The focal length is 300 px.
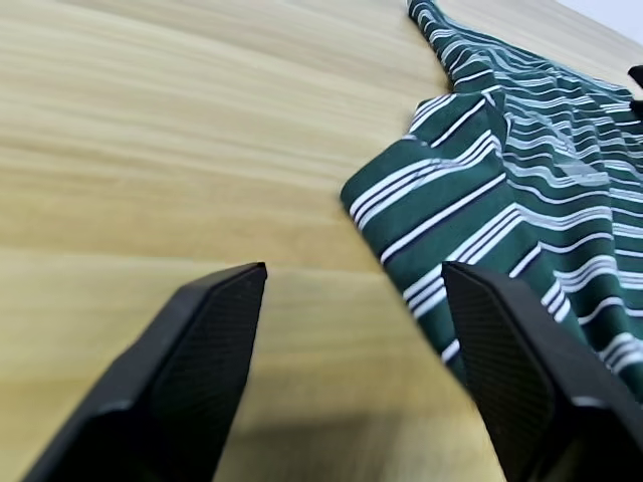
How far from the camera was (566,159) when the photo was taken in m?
0.212

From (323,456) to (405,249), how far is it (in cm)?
8.7

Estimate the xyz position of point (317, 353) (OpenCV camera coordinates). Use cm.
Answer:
(-0.4, 3.5, 10.9)

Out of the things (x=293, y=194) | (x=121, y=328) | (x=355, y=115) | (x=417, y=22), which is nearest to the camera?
(x=121, y=328)

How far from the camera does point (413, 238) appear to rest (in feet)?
0.458

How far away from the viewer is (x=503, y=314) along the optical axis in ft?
0.208

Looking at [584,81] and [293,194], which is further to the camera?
[584,81]

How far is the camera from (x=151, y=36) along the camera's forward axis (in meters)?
0.181

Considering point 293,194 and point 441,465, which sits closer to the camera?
point 441,465

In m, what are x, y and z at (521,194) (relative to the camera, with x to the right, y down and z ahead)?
(0.118, -0.039, 0.186)

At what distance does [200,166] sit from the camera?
0.140m

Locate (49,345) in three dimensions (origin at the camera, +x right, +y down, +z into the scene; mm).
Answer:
(-85, 27, 92)

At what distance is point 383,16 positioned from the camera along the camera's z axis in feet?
0.962

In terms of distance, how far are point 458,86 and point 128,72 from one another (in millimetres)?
222

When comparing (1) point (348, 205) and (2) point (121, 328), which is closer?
(2) point (121, 328)

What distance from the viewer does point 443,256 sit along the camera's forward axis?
0.138 meters

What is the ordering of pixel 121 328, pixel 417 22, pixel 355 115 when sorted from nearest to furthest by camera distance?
pixel 121 328 → pixel 355 115 → pixel 417 22

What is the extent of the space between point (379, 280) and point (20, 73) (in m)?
0.193

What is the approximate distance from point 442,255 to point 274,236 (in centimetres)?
7.6

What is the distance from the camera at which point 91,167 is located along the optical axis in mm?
122

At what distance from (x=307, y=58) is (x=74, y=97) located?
0.145m

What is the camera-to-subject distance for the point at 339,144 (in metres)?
0.179

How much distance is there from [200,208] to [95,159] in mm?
45
